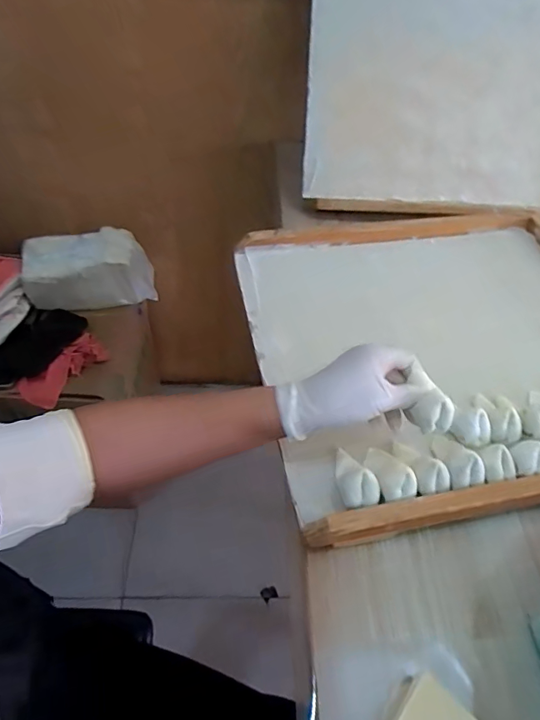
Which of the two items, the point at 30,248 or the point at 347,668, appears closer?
the point at 347,668

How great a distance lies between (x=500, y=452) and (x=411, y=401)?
99 mm

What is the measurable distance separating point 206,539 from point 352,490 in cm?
85.2

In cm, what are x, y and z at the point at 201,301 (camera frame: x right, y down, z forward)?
(-16.6, -14.2, 114.9)

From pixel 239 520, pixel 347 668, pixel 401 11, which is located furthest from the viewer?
pixel 239 520

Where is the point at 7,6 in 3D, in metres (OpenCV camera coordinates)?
(-0.412, -0.554, 0.747)

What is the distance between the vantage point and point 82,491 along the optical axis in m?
0.389

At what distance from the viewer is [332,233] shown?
0.651m

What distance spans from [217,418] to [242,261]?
0.283 m

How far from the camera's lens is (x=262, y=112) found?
85.7 cm

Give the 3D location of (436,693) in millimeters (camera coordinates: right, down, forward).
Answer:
(115, 232, 331)

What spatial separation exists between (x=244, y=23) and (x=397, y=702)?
896 millimetres

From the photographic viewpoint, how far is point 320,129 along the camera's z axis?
715mm

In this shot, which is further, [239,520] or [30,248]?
[239,520]

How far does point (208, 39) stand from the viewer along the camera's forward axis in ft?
2.564

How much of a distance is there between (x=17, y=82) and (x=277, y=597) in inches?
45.94

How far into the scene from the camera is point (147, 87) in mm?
853

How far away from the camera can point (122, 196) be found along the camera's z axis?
40.65 inches

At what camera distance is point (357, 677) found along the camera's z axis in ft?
1.193

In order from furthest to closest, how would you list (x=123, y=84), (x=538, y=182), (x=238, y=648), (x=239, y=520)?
(x=239, y=520), (x=238, y=648), (x=123, y=84), (x=538, y=182)

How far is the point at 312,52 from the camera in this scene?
663 mm

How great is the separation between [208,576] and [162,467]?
2.649ft
